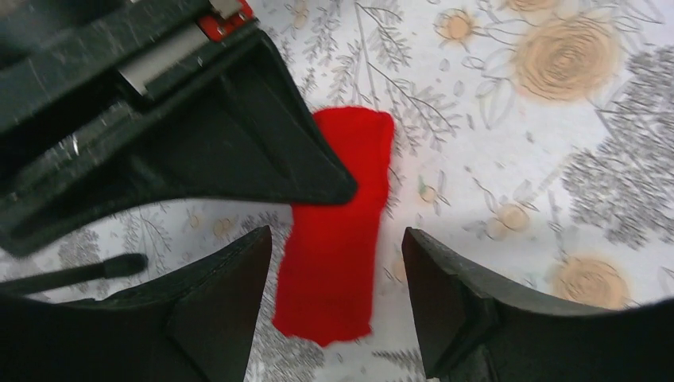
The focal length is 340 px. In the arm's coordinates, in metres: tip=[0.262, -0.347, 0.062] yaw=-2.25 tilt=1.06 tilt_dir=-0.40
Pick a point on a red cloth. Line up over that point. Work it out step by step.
Red cloth: pixel (326, 272)
Where the gripper would land: (348, 237)
Offset right in the image ≈ -0.010 m
Offset up in the image ≈ -0.017 m
Image right, in the arm's axes = (cos(yaw), sin(yaw)) = (cos(-2.25), sin(-2.25)) = (-0.628, -0.778)
Image up, in the arm's axes = (-sin(yaw), cos(yaw)) = (0.778, -0.628)
Move = offset right × image right + offset up × image up = -0.010 × (-0.628, -0.778) + (-0.017) × (0.778, -0.628) = (-0.007, 0.018) m
New position = tip + move = (0.262, -0.347) + (-0.007, 0.018) = (0.255, -0.329) m
Distance to move = √((-0.007)² + 0.018²) = 0.019 m
Lined up before moving (within 0.02 m)? 0.019 < 0.02, so yes
